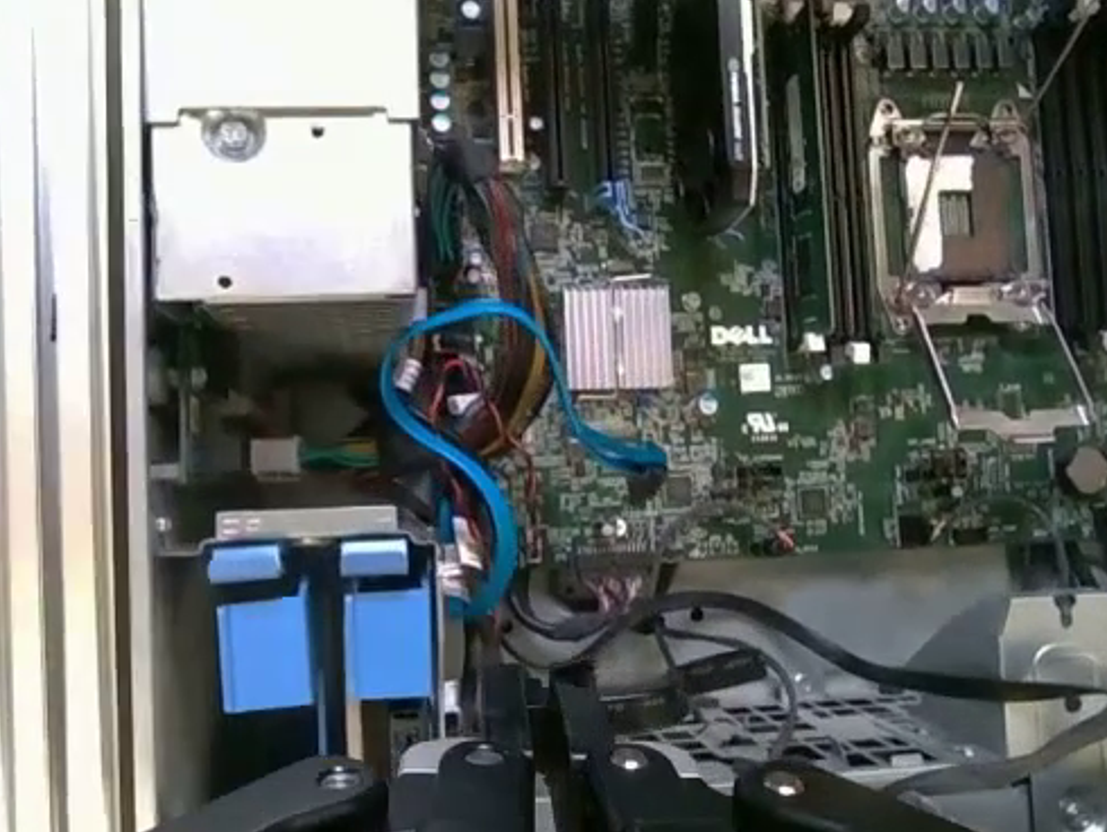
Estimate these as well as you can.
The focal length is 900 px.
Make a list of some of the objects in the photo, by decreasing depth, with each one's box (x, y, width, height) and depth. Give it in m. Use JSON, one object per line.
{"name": "black memory slot", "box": [820, 38, 50, 301], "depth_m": 0.377}
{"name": "black memory slot", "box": [768, 18, 68, 328], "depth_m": 0.366}
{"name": "white ridged metal panel", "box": [563, 285, 110, 108], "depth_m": 0.361}
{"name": "black cable", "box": [508, 579, 111, 63], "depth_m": 0.352}
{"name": "blue plastic drive bracket", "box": [346, 583, 90, 118], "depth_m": 0.219}
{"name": "blue plastic drive bracket", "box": [208, 545, 106, 169], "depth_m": 0.216}

